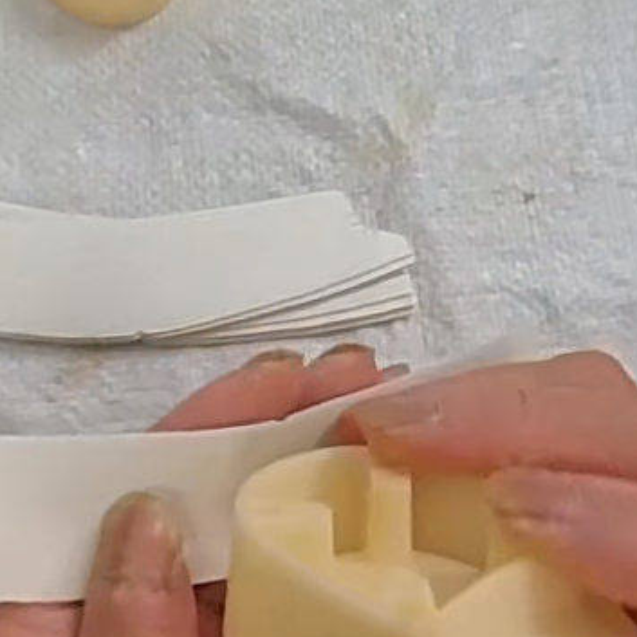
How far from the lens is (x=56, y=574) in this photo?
0.569ft

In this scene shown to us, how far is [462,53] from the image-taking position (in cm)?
32.5

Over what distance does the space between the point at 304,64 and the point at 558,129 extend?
0.083 metres

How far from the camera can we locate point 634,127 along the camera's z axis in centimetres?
33.1

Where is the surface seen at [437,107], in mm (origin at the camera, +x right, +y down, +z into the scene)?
(37, -66, 317)

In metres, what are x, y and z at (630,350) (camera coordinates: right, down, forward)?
(0.091, 0.009, 0.313)

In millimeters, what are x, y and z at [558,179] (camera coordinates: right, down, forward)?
(74, -44, 322)

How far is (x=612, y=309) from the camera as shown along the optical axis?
315mm

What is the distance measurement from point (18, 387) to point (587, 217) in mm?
179

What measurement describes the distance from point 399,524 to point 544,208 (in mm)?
171

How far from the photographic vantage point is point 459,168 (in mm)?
315

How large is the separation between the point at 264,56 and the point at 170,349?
0.324 feet

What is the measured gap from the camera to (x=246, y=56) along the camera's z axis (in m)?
0.312

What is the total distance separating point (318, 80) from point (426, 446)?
173mm

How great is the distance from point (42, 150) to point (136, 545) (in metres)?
0.162

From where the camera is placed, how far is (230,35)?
1.024 feet

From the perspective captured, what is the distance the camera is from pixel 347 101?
313 millimetres

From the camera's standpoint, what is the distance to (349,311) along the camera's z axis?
296 millimetres
